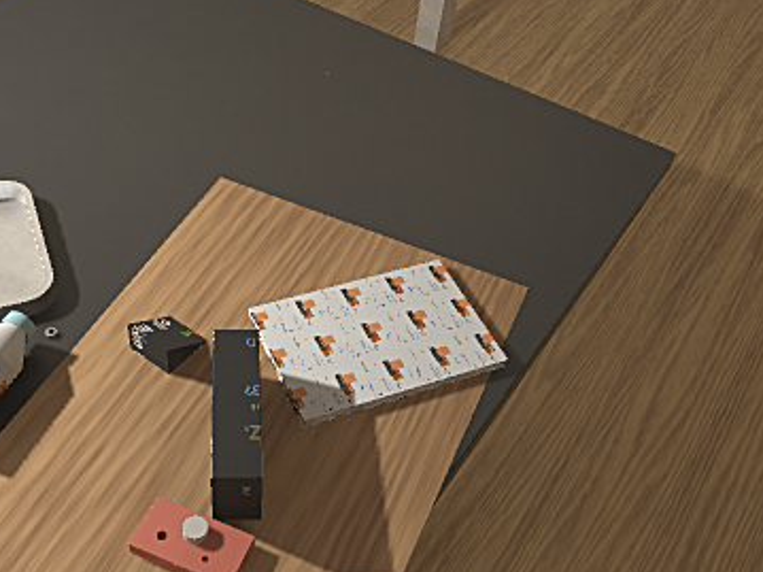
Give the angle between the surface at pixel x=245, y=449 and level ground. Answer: 0 degrees
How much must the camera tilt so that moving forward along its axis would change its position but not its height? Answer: 45 degrees
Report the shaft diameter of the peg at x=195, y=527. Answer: 21 mm
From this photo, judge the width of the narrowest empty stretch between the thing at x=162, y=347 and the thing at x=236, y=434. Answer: 35 mm
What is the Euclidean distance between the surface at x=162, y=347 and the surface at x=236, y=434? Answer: 143 mm
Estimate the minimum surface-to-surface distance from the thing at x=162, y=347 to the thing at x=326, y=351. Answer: 49 mm
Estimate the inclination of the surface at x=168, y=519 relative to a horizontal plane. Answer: 1 degree
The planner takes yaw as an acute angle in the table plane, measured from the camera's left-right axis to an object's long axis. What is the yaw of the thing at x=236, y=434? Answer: 84 degrees
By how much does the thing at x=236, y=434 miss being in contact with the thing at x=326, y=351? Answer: 18 mm
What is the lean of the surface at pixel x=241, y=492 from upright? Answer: 0 degrees
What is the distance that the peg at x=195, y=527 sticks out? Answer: 10 mm
